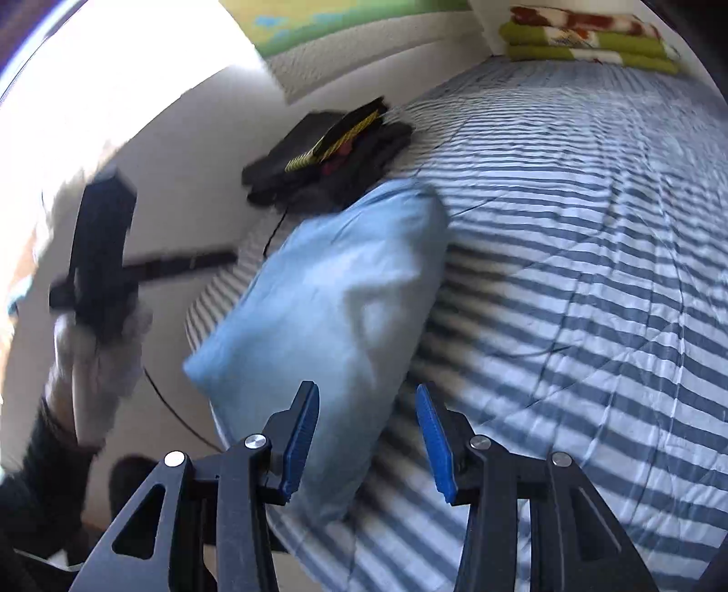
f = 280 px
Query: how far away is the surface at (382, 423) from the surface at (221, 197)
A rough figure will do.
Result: 644 mm
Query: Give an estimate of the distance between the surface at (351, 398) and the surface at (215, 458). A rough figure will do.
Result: 88 mm
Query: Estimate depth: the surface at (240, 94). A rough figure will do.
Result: 480 mm
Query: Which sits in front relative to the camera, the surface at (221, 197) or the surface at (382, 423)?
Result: the surface at (382, 423)
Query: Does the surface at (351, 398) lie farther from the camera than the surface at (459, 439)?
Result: yes
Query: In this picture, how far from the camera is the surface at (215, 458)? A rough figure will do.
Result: 67 mm
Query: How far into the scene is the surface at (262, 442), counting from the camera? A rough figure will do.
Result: 72 mm
